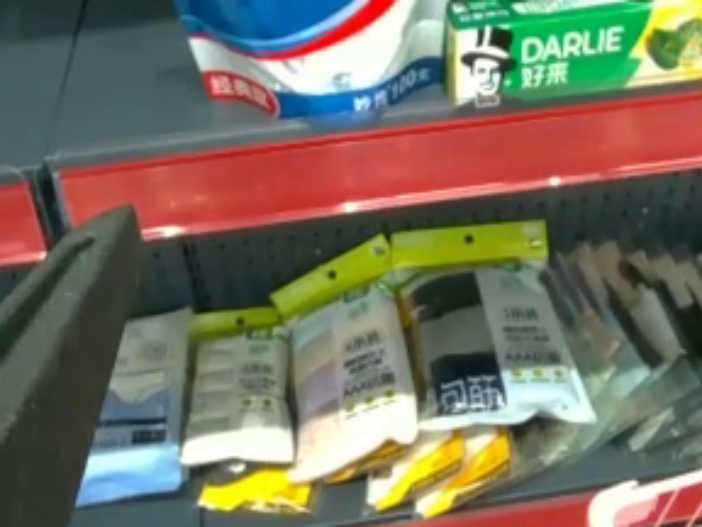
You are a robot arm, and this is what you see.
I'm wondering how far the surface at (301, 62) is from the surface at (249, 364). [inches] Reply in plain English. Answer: ~18.1 in
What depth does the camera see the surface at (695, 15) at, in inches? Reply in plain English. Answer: Somewhere near 15.7 in.
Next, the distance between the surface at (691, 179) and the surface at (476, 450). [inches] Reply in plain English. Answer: approx 16.4 in
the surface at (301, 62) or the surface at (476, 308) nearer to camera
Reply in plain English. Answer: The nearer one is the surface at (301, 62).
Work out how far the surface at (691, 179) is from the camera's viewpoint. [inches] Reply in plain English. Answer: It's about 34.5 in away.
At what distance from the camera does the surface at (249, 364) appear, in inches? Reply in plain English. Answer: Around 31.2 in.
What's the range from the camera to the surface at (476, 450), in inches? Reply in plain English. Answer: Looks like 27.0 in.
